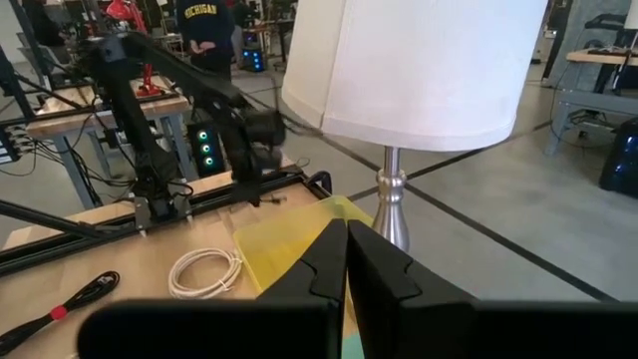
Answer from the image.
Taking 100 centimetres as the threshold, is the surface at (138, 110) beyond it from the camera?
No.
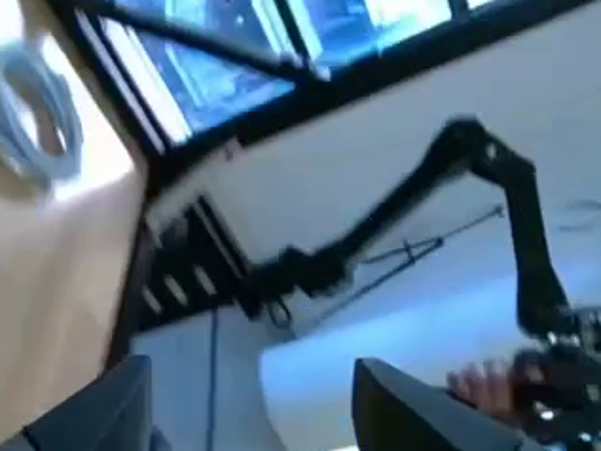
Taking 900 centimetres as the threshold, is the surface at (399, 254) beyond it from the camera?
No.
